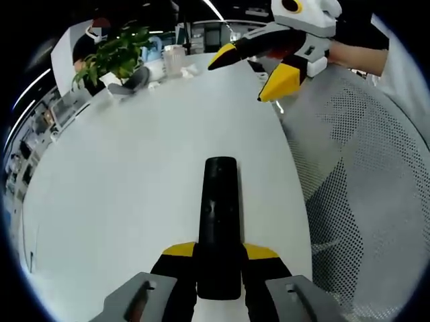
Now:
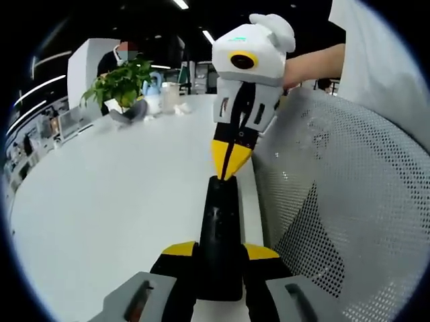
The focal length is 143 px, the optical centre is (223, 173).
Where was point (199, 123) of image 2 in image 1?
[214, 86]
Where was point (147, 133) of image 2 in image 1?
[156, 101]
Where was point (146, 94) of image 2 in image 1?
[147, 60]
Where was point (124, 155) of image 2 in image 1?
[136, 132]
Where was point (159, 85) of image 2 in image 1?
[160, 49]
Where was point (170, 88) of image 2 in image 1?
[174, 51]
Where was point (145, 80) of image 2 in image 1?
[144, 46]
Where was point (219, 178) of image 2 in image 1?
moved
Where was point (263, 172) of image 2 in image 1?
[295, 145]
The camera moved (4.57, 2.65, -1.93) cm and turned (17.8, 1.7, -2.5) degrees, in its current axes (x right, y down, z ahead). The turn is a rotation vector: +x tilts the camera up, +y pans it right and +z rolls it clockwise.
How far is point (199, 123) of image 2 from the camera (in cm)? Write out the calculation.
Same point in image 1: (214, 86)
Lens distortion: too large to triangulate
Estimated depth ≈ 42.9 cm
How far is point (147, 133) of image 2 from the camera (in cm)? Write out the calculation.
Same point in image 1: (156, 101)
Lens distortion: too large to triangulate
Estimated depth ≈ 36.6 cm
